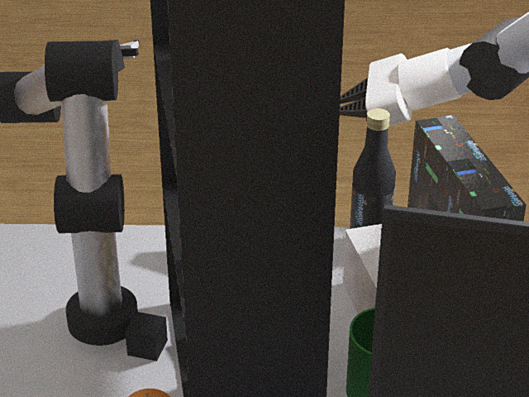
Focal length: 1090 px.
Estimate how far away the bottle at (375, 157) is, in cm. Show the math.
Actual size ≈ 17.1 cm
Edge pixels: (371, 225), (378, 108)
Apparent size = sqrt((378 - 371)^2 + (225 - 108)^2) = 117 px
Depth = focal length * actual size / apparent size = 1090 * 17.1 / 117 = 159.3 cm
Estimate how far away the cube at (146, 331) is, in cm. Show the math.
Actual size ≈ 5.6 cm
Edge pixels: (142, 357), (150, 314)
Apparent size = sqrt((150 - 142)^2 + (357 - 314)^2) = 44 px
Depth = focal length * actual size / apparent size = 1090 * 5.6 / 44 = 138.7 cm
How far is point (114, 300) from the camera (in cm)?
142.4
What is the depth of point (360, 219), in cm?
154.2
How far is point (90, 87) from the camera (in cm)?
128.2
